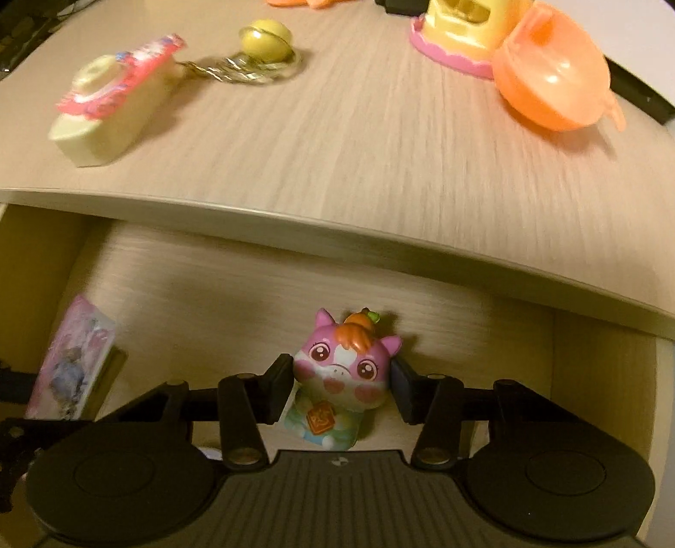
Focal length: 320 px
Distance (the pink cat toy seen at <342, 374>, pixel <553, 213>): 10 centimeters.
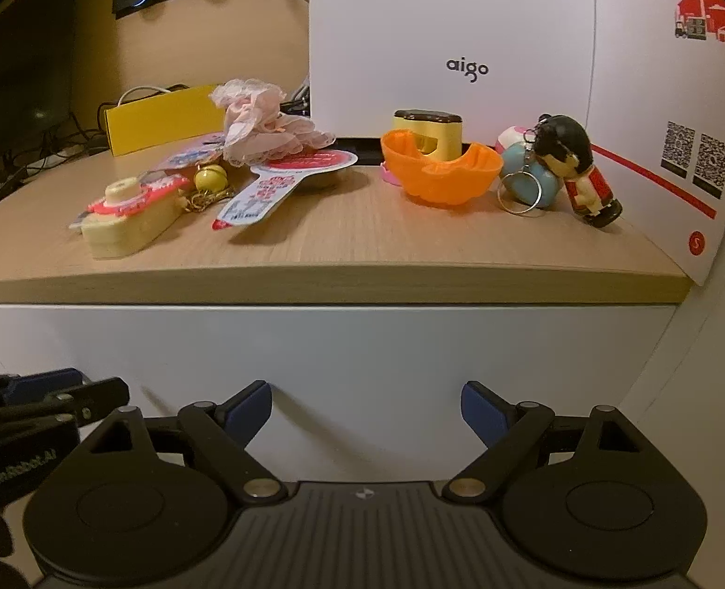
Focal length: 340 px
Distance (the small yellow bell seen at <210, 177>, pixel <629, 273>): 21 centimeters.
